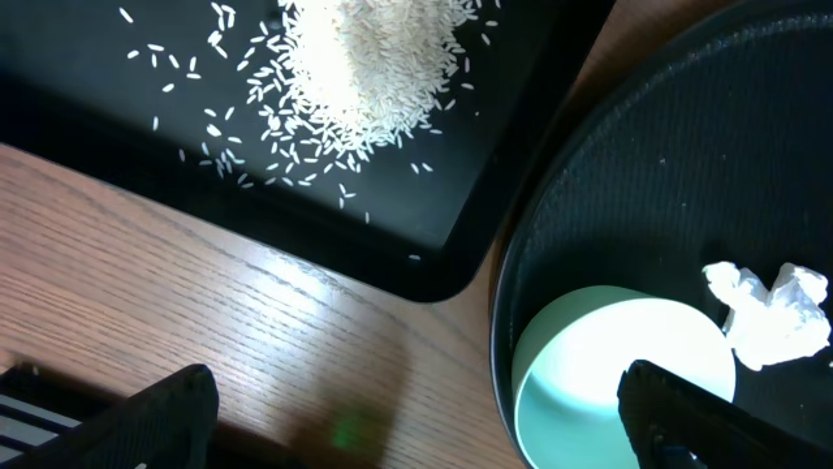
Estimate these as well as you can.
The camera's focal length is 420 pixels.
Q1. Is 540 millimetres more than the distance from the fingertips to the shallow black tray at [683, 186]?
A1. yes

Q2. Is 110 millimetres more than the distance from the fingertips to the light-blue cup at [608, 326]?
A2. no

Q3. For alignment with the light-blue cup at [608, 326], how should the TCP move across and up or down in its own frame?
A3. right 112 millimetres, down 85 millimetres

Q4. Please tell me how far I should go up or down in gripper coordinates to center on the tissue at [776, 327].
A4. down 89 millimetres

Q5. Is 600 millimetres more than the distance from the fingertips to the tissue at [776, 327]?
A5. yes

